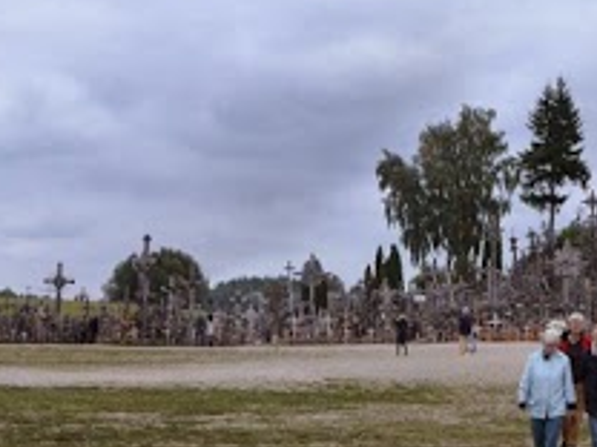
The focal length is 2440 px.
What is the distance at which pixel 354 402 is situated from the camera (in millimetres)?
34768

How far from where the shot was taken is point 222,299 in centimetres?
7549

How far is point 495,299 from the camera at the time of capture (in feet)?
234

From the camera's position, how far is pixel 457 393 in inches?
1480

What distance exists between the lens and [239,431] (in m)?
27.7

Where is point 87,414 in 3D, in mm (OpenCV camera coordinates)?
(-2659, 2388, 30370)

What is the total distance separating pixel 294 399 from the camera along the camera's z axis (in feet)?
116

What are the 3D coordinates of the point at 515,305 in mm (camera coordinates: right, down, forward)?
(6171, 2382, 71709)

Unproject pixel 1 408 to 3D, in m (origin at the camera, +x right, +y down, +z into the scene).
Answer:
(-3.82, 2.37, 31.02)

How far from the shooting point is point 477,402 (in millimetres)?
35119

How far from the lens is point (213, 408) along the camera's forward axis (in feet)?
106

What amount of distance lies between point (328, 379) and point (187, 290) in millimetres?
29804

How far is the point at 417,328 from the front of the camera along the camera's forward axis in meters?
71.1
